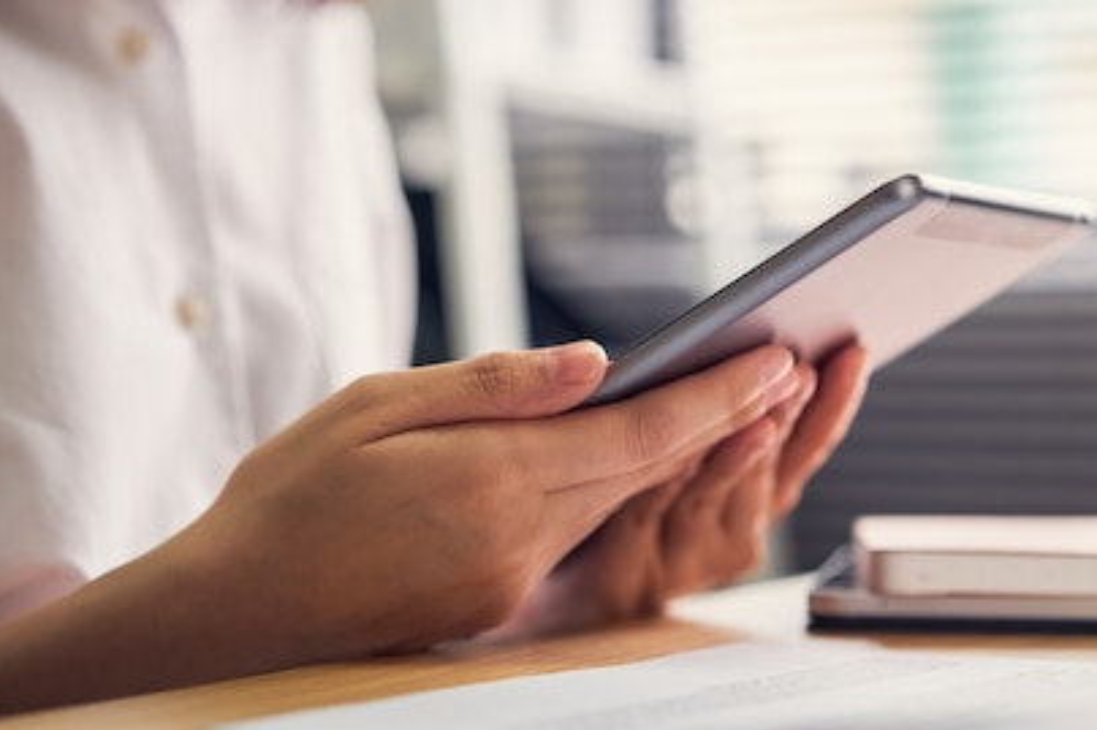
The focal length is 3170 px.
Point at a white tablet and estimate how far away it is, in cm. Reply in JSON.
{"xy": [864, 278], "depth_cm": 99.5}
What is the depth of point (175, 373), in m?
1.193
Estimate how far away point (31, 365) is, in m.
1.107
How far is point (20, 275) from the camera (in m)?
1.114
